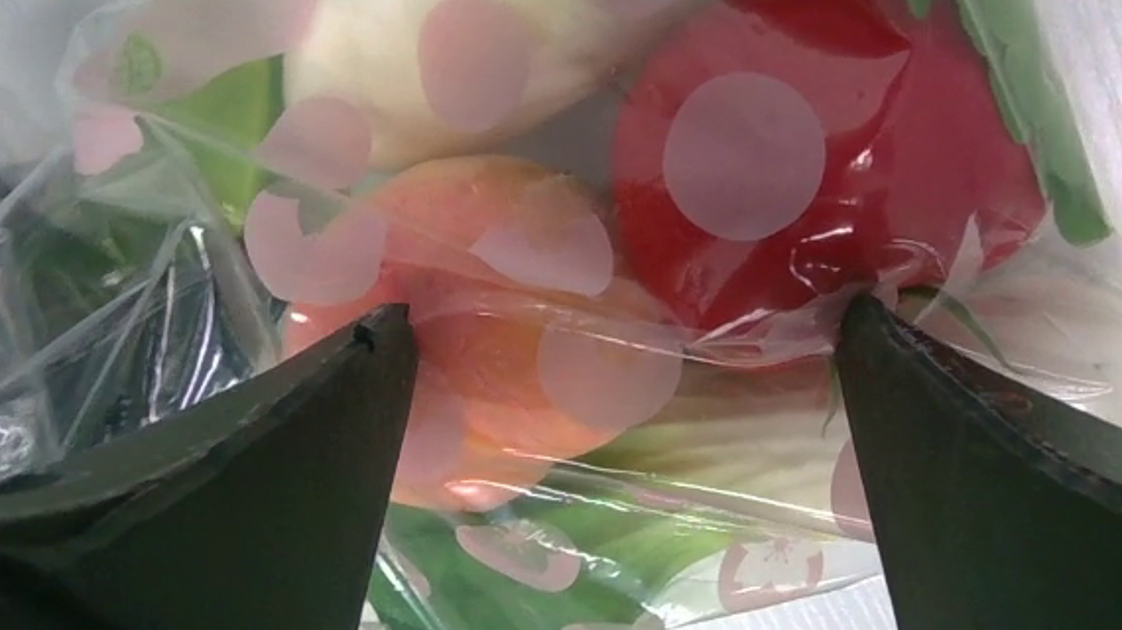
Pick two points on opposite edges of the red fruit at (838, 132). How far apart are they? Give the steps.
Physical span ≈ 6.7 cm
Edge pixels: (616, 206), (989, 82)
Apparent span = sqrt((989 - 616)^2 + (206 - 82)^2) = 393 px
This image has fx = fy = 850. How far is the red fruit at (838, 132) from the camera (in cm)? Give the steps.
Depth = focal length * physical span / apparent span = 850 * 6.7 / 393 = 14.5 cm
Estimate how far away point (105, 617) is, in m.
0.062
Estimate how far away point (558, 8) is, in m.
0.143
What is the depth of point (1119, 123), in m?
0.185
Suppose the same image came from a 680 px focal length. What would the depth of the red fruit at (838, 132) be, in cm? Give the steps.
Depth = focal length * physical span / apparent span = 680 * 6.7 / 393 = 11.6 cm
